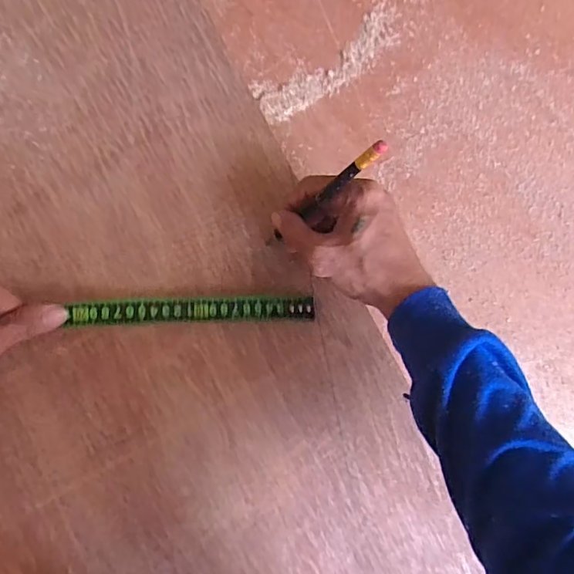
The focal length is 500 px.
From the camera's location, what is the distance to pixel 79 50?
45.7 cm

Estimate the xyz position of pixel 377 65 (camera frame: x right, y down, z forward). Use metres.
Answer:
(0.095, -0.231, 0.518)

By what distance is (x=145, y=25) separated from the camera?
0.463 metres

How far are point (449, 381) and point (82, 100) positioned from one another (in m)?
0.394

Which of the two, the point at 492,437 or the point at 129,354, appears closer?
the point at 492,437

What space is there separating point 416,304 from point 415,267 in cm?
3.5

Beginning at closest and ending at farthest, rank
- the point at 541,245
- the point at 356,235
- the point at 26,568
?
the point at 356,235 → the point at 26,568 → the point at 541,245

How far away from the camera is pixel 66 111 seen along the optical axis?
450mm

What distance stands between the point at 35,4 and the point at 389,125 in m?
0.354

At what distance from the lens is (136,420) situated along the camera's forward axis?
1.421 ft

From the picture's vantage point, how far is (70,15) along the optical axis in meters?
0.457

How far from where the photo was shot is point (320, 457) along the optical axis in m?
0.450

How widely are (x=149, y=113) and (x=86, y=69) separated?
0.070 metres

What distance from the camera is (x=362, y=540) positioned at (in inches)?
17.55

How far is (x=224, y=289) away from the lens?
1.475 feet

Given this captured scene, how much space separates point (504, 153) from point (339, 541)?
0.421 meters

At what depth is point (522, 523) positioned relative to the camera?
11.57 inches

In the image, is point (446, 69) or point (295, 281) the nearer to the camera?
point (295, 281)

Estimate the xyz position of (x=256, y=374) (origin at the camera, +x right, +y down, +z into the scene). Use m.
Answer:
(-0.028, 0.079, 0.450)

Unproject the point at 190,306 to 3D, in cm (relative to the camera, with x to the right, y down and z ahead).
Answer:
(-8.4, 1.7, 43.4)

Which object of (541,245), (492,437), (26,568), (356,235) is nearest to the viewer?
(492,437)

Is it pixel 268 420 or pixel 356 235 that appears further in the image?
pixel 268 420

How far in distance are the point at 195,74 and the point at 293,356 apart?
0.912 ft
